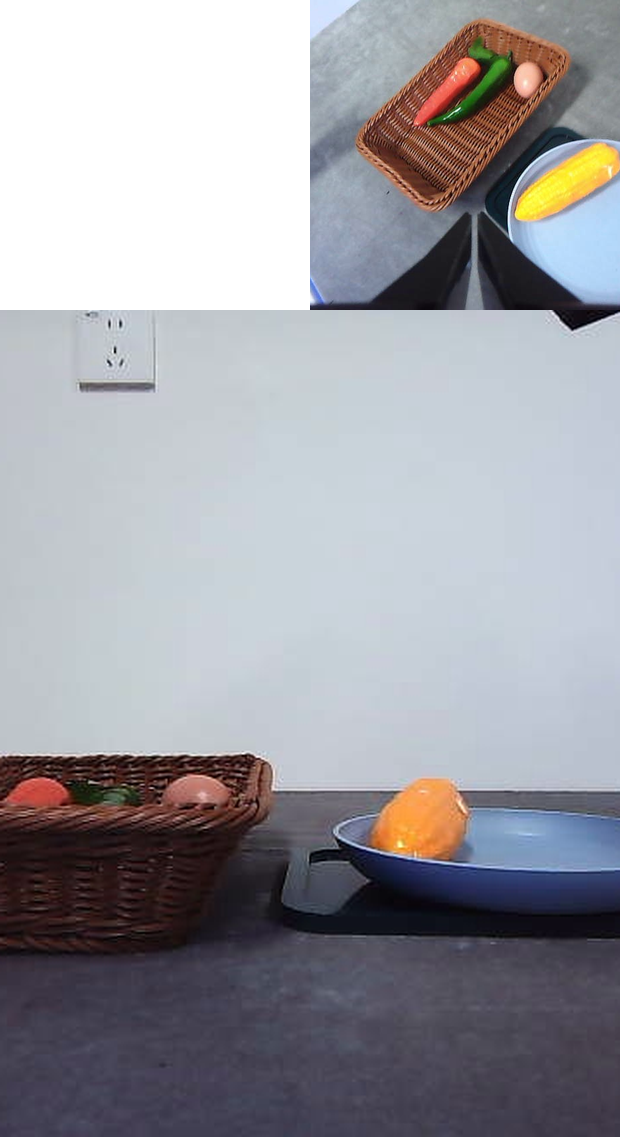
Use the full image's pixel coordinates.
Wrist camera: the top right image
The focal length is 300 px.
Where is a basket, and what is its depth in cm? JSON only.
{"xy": [407, 183], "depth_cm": 37.8}
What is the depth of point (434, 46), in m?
0.59
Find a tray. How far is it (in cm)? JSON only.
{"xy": [519, 171], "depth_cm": 40.7}
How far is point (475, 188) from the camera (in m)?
0.42
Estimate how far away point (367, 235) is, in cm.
42.4
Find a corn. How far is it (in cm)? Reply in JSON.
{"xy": [568, 180], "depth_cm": 33.5}
